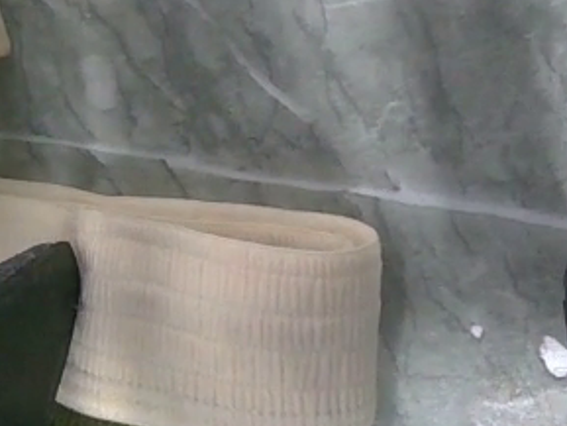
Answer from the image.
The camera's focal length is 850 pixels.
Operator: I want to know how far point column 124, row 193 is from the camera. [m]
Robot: 0.164 meters
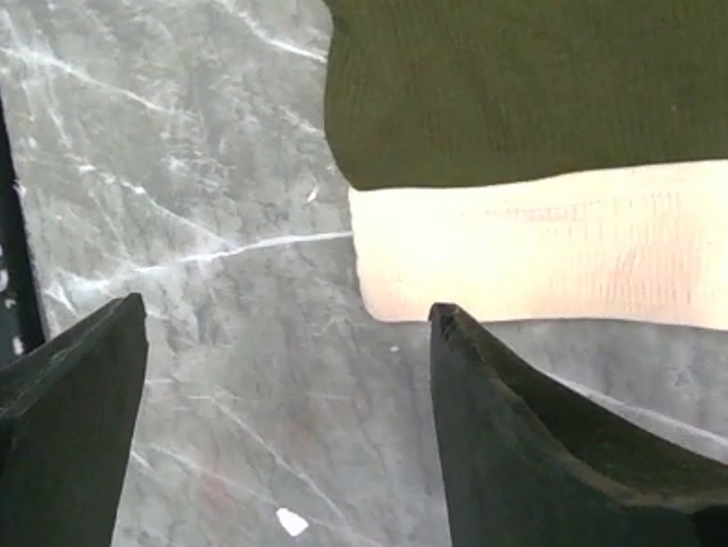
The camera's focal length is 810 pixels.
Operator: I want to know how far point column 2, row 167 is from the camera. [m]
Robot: 0.225 meters
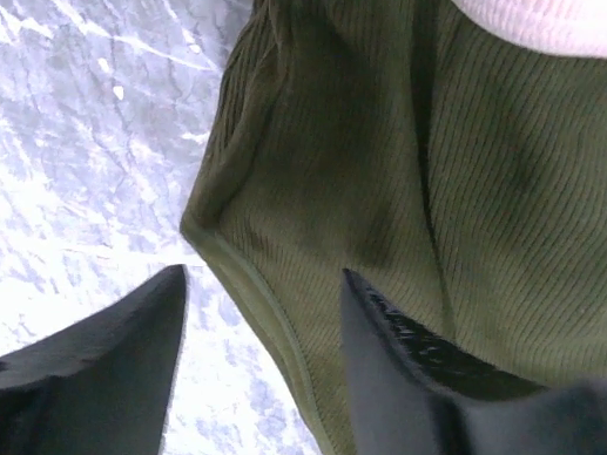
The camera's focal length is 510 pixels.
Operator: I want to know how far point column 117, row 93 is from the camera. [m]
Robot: 0.181 meters
